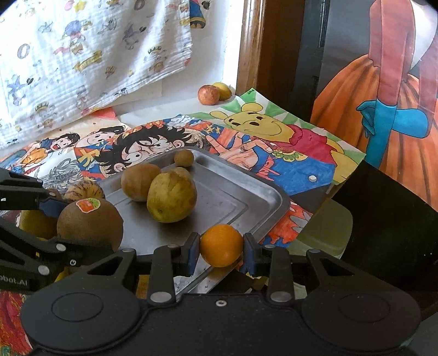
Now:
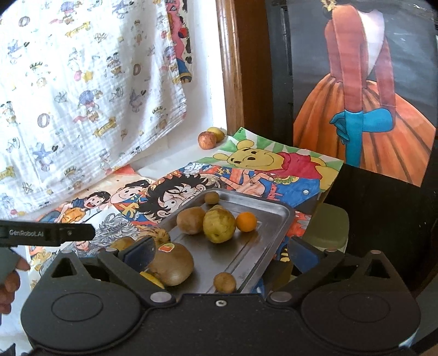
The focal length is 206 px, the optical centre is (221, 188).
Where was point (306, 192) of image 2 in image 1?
[312, 178]
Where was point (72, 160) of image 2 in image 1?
[46, 94]
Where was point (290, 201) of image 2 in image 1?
[288, 185]
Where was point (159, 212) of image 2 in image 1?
[116, 165]
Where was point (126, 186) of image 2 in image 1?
[100, 131]
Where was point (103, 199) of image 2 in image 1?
[71, 142]
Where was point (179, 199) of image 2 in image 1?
[147, 153]
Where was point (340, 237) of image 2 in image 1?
[340, 244]
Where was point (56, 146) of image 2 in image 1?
[31, 78]
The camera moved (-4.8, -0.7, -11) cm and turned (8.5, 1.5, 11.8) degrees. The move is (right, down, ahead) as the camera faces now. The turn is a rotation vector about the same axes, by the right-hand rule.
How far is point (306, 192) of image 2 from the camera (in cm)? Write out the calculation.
In image 1: (312, 178)
Lens distortion: too large to triangulate
Estimated depth ≈ 36.3 cm
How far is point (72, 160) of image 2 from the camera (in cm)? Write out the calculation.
In image 1: (46, 94)
Lens distortion: too large to triangulate
Estimated depth ≈ 40.3 cm
